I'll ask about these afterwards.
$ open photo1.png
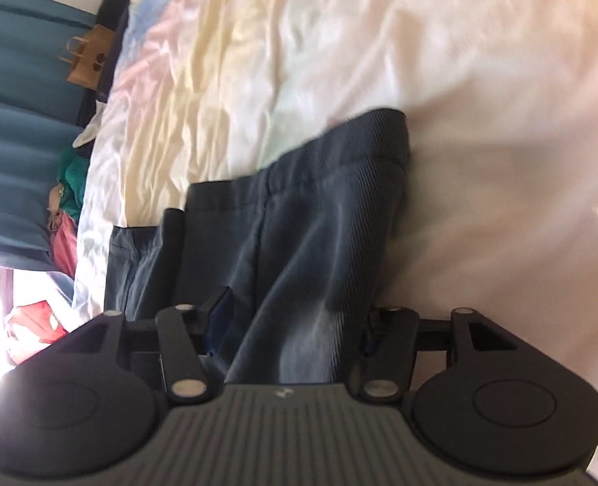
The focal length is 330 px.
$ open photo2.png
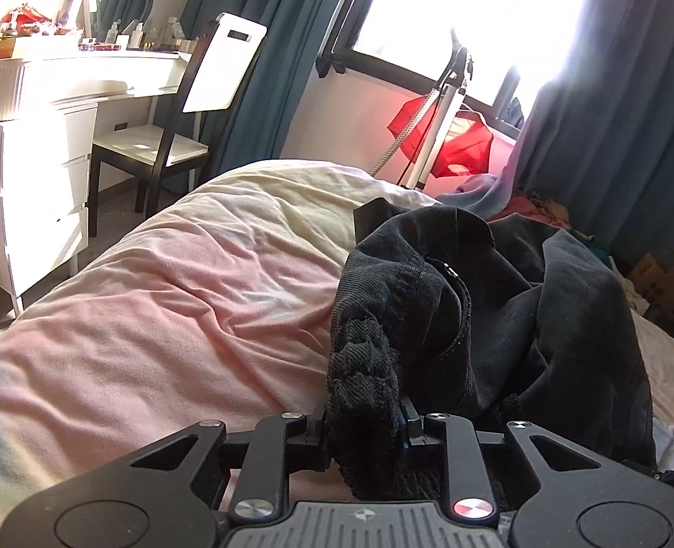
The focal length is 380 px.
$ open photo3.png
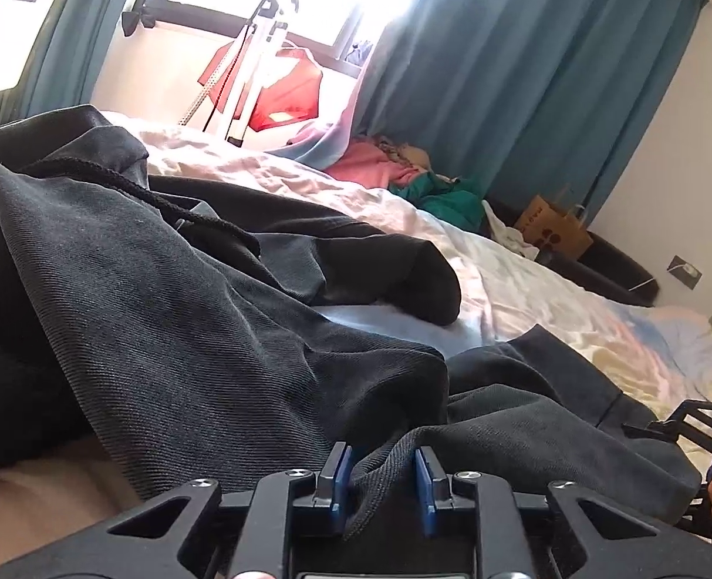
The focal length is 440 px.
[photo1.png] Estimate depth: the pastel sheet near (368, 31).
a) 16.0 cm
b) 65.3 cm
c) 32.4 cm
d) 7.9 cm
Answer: a
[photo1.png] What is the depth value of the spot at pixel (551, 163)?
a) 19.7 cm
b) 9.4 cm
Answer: b
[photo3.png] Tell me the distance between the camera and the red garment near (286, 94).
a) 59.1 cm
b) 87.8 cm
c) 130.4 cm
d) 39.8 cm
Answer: c
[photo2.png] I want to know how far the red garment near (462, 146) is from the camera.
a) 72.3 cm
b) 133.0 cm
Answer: b
